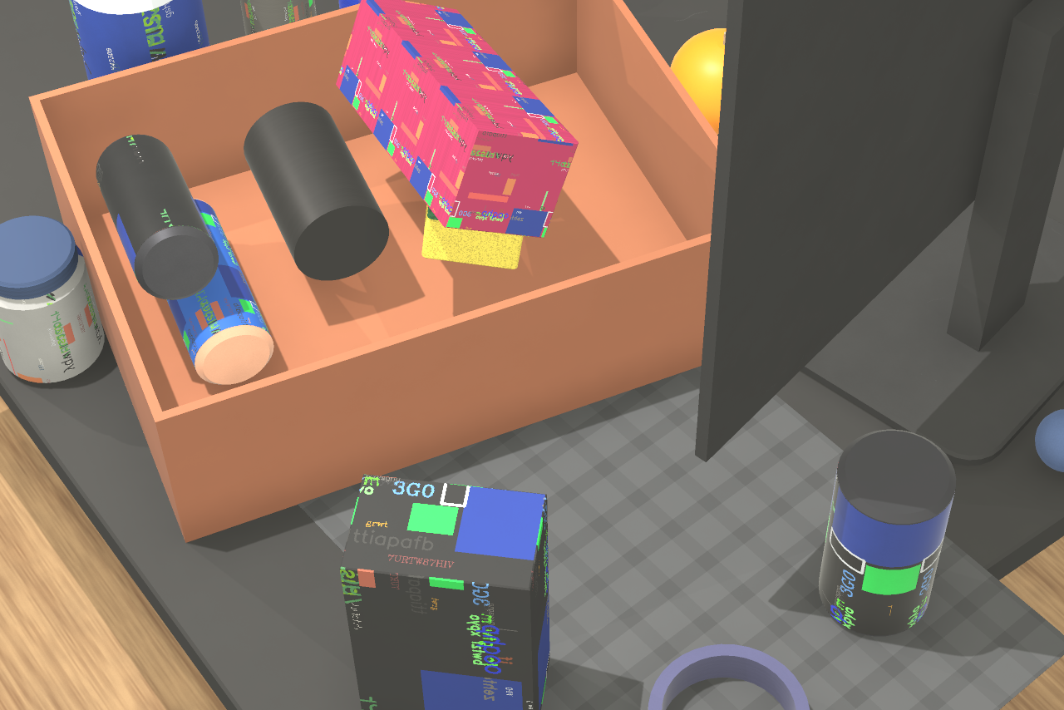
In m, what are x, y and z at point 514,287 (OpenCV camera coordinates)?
(-0.012, -0.046, 1.391)

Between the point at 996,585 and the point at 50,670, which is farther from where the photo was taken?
the point at 50,670

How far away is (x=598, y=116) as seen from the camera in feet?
4.919

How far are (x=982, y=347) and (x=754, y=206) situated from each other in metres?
0.393

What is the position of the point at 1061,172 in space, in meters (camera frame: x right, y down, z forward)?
(0.378, -0.131, 1.458)

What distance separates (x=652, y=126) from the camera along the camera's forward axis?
1.409m

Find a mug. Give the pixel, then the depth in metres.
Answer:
(315, 191), 1.313 metres

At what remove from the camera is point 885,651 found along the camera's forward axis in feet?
3.946

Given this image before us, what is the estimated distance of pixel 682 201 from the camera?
140.0cm

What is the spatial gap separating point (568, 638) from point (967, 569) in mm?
248

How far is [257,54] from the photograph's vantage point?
1394 mm

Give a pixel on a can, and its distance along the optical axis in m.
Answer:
(156,218), 1.266 m

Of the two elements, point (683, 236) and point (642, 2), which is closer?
point (683, 236)

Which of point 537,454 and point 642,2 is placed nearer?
point 537,454

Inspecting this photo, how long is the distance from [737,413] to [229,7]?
25.72 inches

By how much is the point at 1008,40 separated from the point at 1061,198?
12.12 inches

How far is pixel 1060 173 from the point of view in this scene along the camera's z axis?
1458mm

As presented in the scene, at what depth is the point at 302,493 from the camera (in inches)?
50.13

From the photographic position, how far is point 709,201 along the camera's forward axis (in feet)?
4.432
